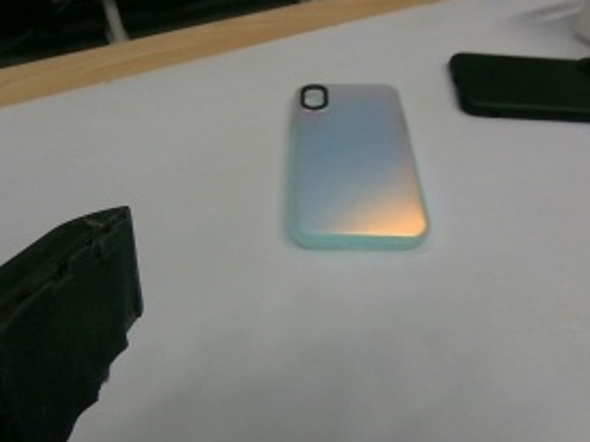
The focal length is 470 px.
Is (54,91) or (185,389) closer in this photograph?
(185,389)

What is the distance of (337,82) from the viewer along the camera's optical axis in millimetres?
354

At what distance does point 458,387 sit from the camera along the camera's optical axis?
194mm

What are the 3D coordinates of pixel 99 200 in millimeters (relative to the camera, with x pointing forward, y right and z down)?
(269, -110, -12)

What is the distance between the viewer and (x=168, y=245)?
246mm

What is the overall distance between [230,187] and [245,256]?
2.06 inches

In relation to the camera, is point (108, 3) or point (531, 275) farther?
point (108, 3)

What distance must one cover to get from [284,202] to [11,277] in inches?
8.06

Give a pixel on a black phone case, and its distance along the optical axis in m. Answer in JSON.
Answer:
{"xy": [565, 89], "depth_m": 0.331}

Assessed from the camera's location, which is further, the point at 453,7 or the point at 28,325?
the point at 453,7

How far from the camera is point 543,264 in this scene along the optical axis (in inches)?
9.27

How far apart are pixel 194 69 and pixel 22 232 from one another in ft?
0.59

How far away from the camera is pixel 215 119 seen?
321mm

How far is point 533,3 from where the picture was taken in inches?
17.89

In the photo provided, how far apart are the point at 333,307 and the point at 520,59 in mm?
273

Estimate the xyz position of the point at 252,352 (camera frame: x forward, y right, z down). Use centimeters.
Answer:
(20.6, -1.8, 5.7)

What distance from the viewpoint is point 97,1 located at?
1.84 metres

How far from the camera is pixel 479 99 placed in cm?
32.1
